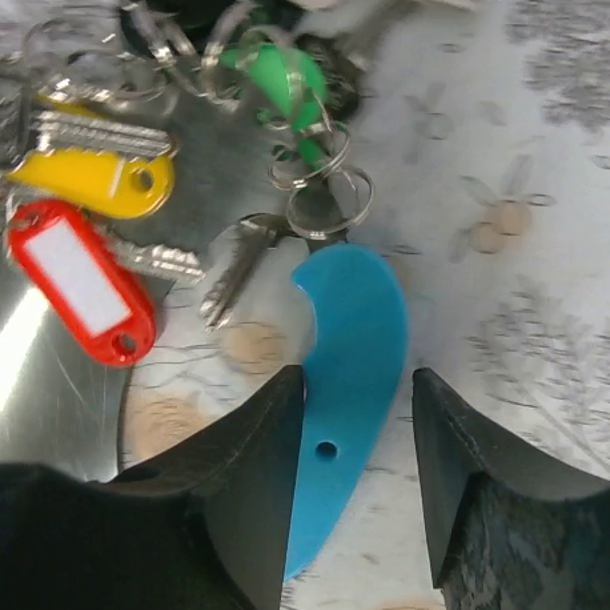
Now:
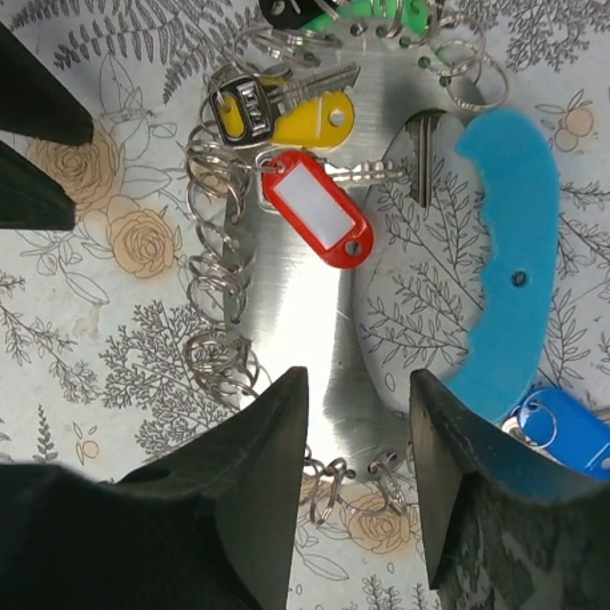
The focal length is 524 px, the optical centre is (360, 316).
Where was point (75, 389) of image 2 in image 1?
out of view
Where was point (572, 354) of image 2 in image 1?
out of view
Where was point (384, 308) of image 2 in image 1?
hidden
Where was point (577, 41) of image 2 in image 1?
out of view
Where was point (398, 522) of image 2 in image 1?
out of view
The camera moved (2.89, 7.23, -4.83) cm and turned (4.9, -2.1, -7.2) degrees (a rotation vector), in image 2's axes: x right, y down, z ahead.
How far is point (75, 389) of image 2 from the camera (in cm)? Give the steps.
Same point in image 1: out of view, so can't triangulate
Depth ≈ 21.4 cm
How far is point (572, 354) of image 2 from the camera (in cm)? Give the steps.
Same point in image 1: out of view, so can't triangulate
Depth ≈ 19.6 cm
